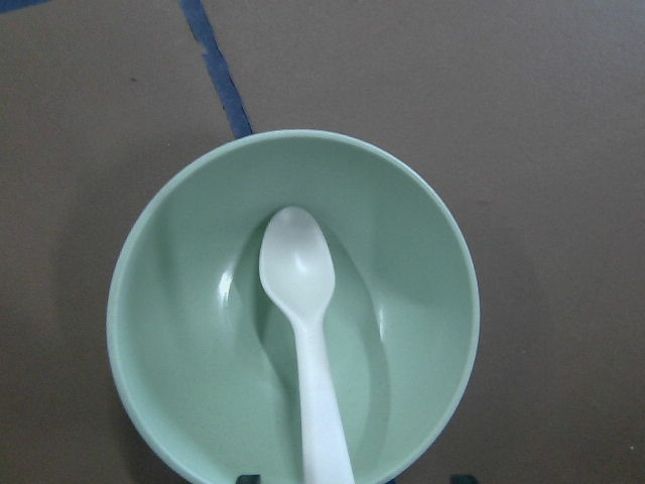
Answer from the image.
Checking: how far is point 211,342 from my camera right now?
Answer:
19.6 cm
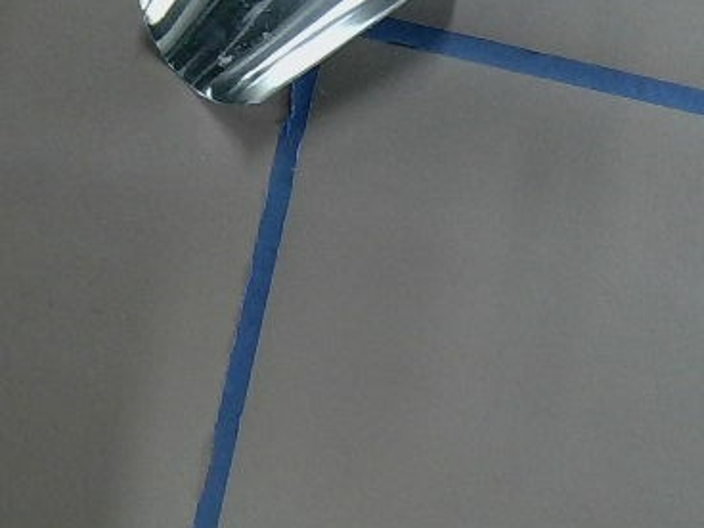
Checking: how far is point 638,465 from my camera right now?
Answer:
37.6 cm
